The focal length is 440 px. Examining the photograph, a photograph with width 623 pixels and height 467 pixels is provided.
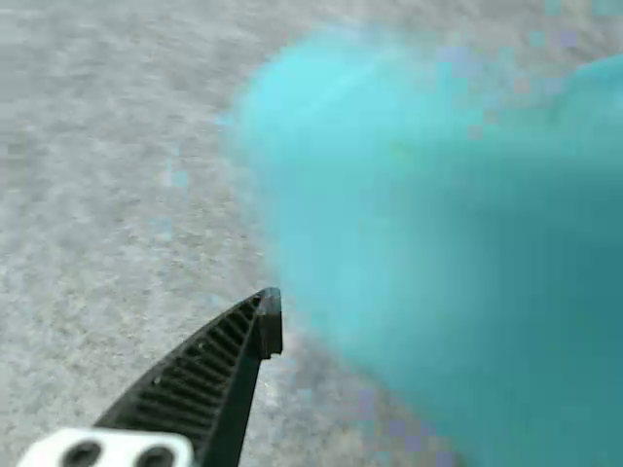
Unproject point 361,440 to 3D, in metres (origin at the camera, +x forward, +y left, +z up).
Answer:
(0.191, -0.026, -0.090)

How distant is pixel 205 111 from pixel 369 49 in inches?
2.71

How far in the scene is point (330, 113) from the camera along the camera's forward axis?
169 mm

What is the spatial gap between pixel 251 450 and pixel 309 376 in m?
0.043

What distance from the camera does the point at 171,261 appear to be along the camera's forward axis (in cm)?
18.9

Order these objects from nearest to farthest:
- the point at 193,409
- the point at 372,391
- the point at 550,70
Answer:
the point at 193,409, the point at 550,70, the point at 372,391

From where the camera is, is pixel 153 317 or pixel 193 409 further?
pixel 153 317

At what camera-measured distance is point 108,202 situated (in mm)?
188

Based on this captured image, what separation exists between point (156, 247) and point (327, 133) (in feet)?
0.284

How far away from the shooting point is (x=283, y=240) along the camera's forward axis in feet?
0.598

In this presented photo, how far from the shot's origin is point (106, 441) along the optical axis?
0.072 m

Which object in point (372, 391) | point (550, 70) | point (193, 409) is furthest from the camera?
point (372, 391)

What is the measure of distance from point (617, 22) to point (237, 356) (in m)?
0.180

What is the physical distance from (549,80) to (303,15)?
0.317ft

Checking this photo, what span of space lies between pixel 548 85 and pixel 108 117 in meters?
0.173

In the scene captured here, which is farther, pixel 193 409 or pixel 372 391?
pixel 372 391

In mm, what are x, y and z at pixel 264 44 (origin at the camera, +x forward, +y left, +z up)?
(175, 15, 73)

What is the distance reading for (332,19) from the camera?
0.171 metres

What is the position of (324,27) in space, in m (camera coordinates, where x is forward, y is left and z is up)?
(0.172, -0.009, 0.078)

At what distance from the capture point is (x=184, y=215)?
0.186 metres

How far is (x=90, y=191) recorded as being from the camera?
188mm

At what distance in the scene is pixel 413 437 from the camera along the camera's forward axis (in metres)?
0.190
